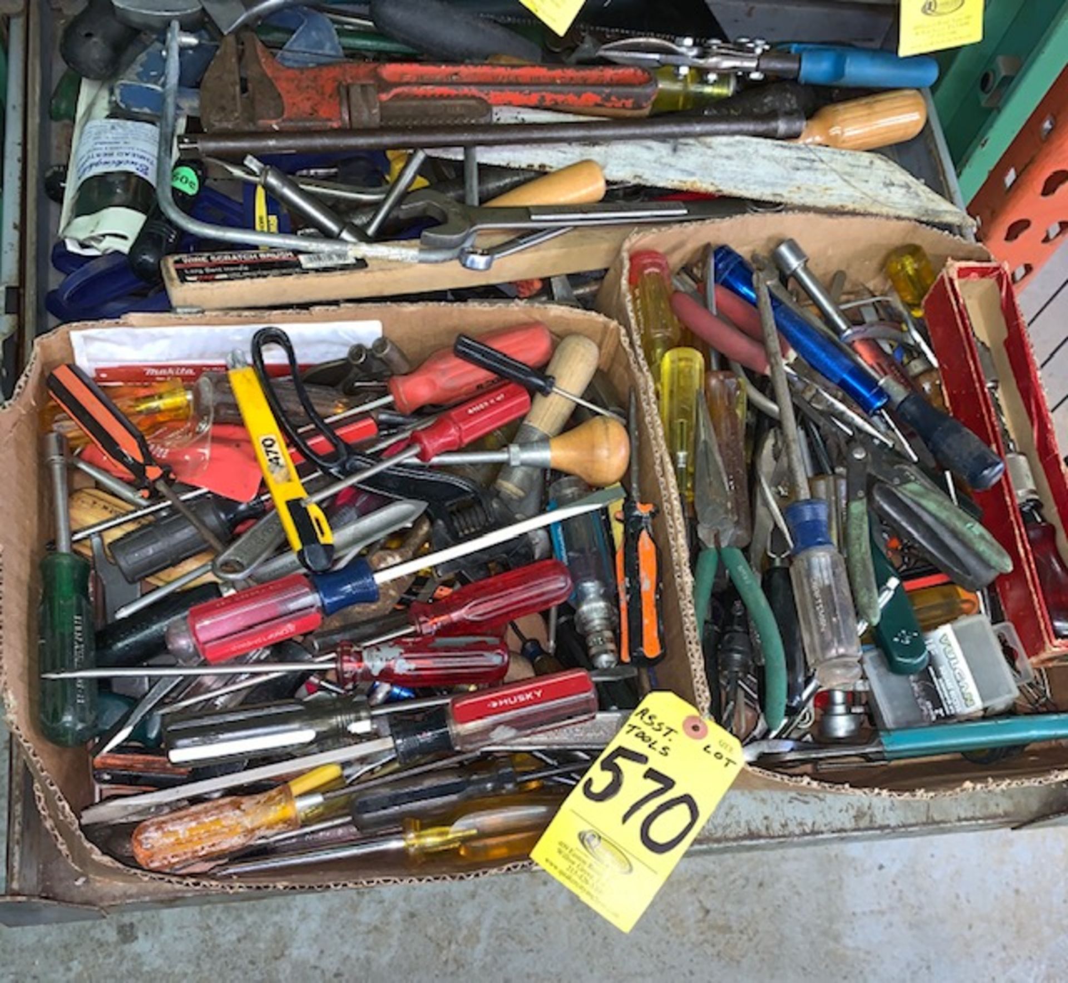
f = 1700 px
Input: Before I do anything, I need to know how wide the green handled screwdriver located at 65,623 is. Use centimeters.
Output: approximately 3.1 centimeters
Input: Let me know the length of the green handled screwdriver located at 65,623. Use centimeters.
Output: approximately 18.0 centimeters
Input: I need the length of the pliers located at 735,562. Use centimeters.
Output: approximately 20.6 centimeters
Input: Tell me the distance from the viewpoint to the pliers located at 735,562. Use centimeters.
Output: approximately 103.3 centimeters
